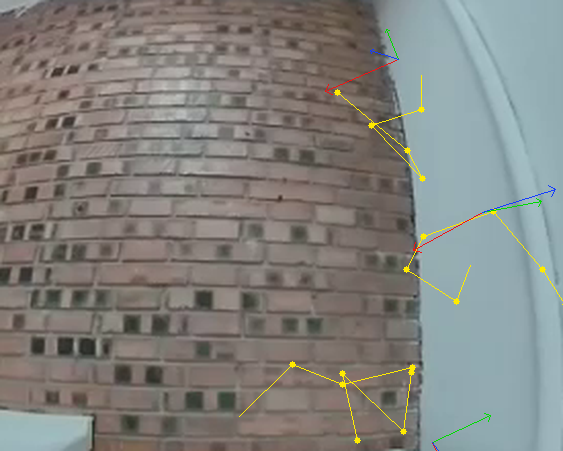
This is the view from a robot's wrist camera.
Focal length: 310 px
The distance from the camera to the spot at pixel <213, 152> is 875 millimeters.
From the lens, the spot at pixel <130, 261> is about 726 millimeters away.
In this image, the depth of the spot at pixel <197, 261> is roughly 747 millimeters.
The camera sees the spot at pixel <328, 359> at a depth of 688 millimeters.
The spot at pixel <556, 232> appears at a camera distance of 418 millimeters.
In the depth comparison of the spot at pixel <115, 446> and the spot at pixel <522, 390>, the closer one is the spot at pixel <522, 390>.
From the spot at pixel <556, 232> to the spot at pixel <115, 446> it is 986 millimeters.
